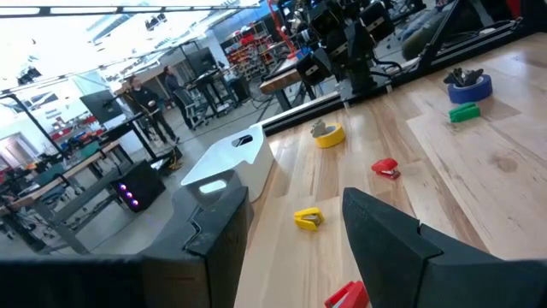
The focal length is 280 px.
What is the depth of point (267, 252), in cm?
38.0
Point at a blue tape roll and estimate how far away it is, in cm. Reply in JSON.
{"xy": [475, 92], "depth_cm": 46.0}
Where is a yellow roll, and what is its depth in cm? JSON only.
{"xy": [327, 140], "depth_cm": 56.5}
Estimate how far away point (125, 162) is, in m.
3.66
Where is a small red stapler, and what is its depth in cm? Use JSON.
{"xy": [385, 167], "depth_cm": 39.9}
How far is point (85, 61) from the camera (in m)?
4.21
